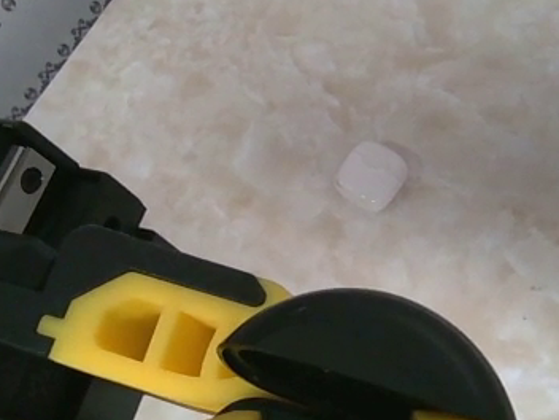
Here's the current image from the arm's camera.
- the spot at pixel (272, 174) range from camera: 48.6 cm.
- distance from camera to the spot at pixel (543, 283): 37.2 cm.
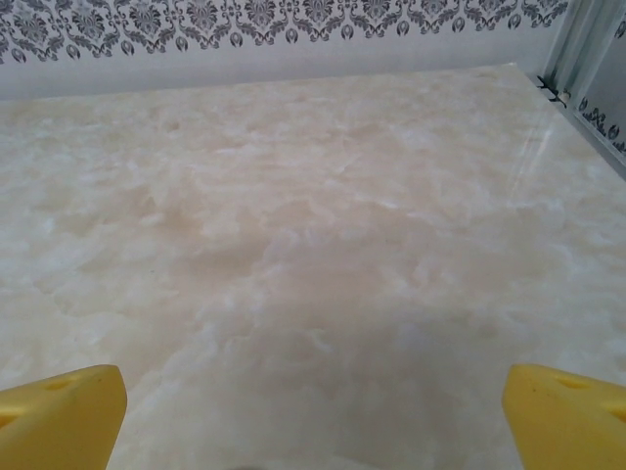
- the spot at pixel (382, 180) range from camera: 30.3 cm.
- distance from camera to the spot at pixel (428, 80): 41.2 cm.
